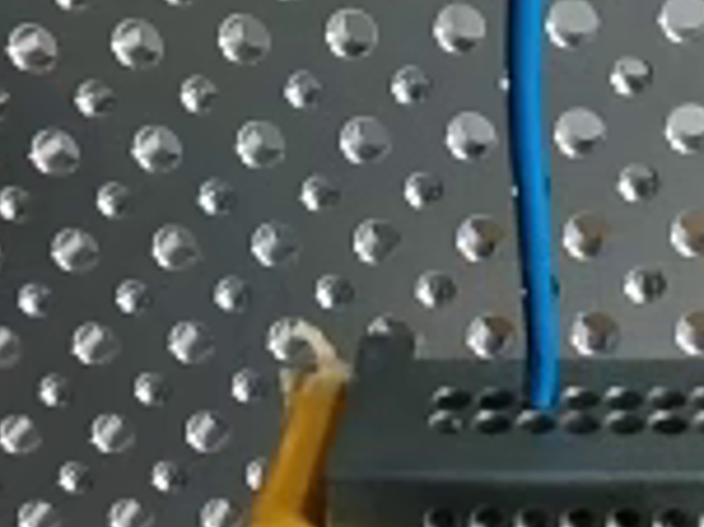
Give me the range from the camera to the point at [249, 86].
Its depth is about 262 mm.

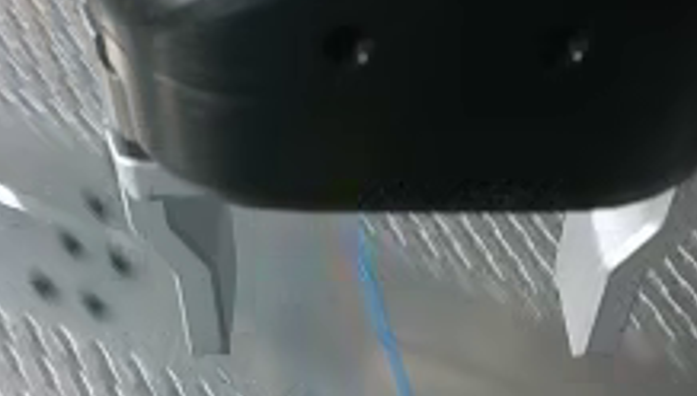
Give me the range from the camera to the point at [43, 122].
Its depth is about 599 mm.

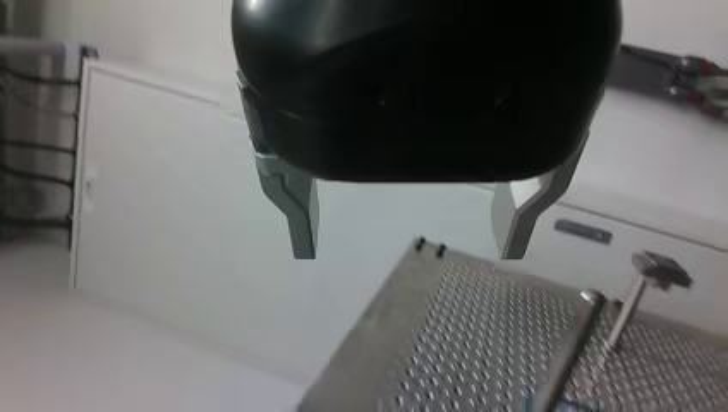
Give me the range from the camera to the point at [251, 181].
Its depth is about 1307 mm.

